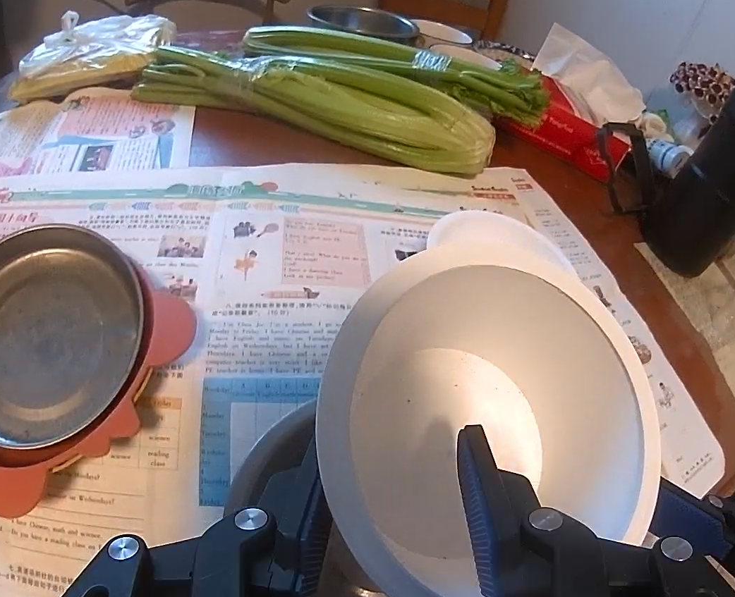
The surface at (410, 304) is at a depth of 12.0 cm.
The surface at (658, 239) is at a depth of 42.1 cm.
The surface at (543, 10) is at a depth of 97.7 cm.
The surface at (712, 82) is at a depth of 50.8 cm.
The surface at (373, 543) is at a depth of 8.1 cm.
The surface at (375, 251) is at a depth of 32.6 cm.
